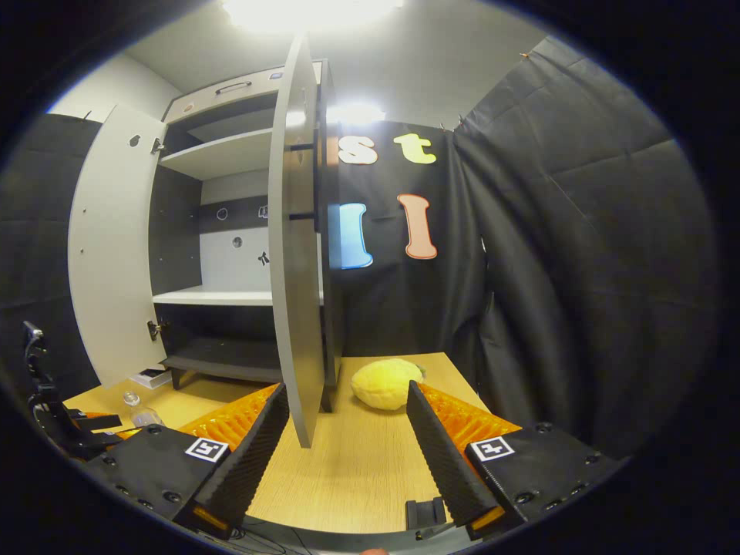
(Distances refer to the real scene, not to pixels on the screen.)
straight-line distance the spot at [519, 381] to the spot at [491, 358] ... 0.186 metres
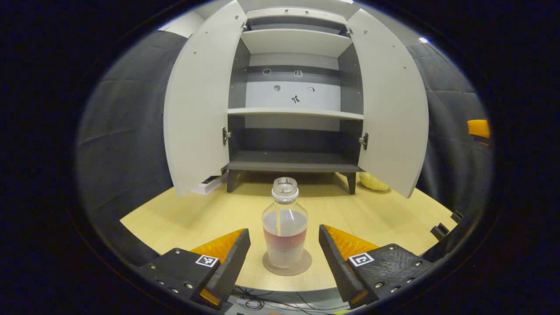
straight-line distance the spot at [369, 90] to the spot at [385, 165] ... 0.292 metres
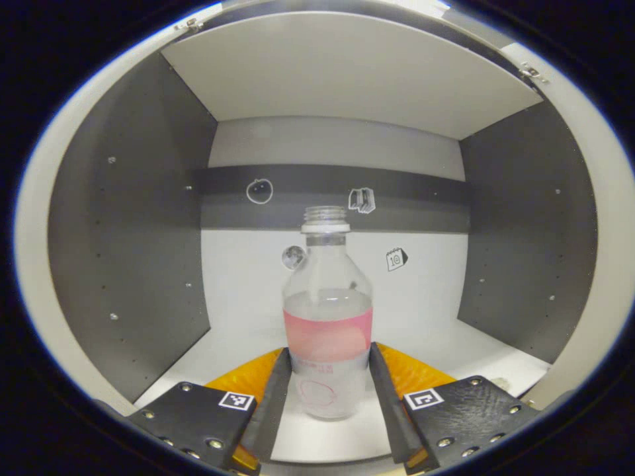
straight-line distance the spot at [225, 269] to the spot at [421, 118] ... 0.494 metres
